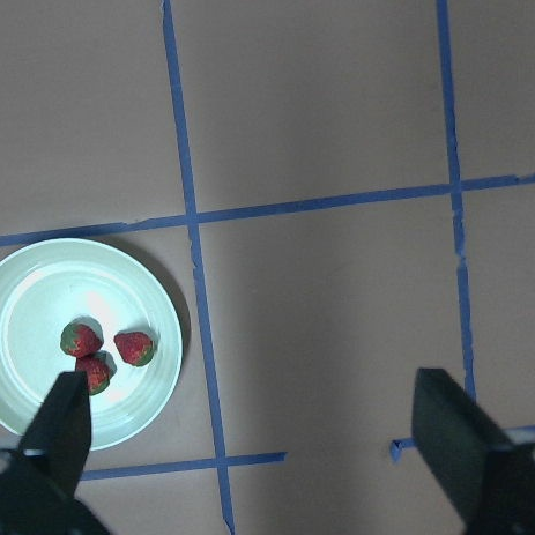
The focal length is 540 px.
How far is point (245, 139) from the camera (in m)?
0.486
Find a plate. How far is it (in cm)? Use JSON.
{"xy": [57, 281], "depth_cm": 49.5}
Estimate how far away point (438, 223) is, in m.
0.488
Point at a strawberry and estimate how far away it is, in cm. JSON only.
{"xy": [136, 349], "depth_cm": 47.5}
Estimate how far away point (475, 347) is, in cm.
49.9
